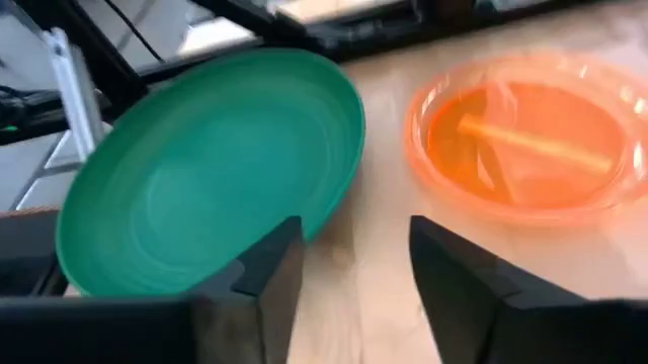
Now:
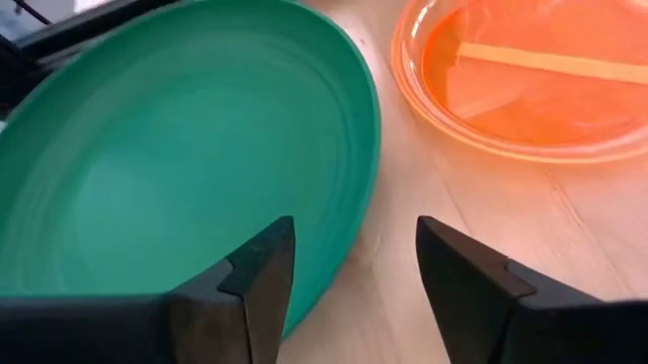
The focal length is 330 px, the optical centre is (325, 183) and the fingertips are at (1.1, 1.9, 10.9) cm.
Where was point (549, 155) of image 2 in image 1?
[515, 213]
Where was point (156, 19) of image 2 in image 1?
[228, 64]
